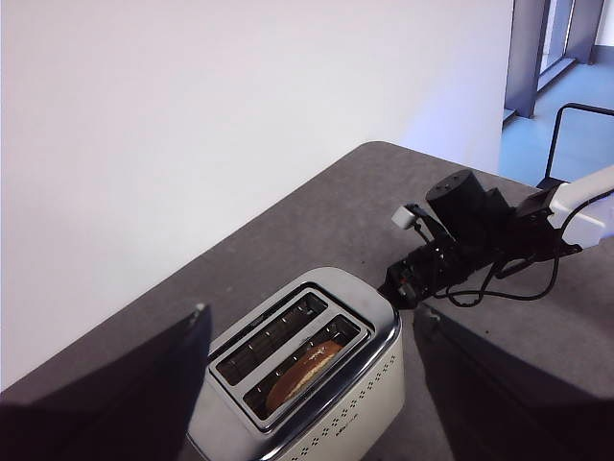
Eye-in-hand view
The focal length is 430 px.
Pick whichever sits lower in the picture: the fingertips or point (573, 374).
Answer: point (573, 374)
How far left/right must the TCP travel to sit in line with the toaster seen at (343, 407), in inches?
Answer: right: 1.2 in
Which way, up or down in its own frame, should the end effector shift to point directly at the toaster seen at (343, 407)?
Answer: down
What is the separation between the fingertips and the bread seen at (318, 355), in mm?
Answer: 343 mm
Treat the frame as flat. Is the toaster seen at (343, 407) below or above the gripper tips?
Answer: below
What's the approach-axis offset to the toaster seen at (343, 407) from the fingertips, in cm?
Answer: 23.2 cm
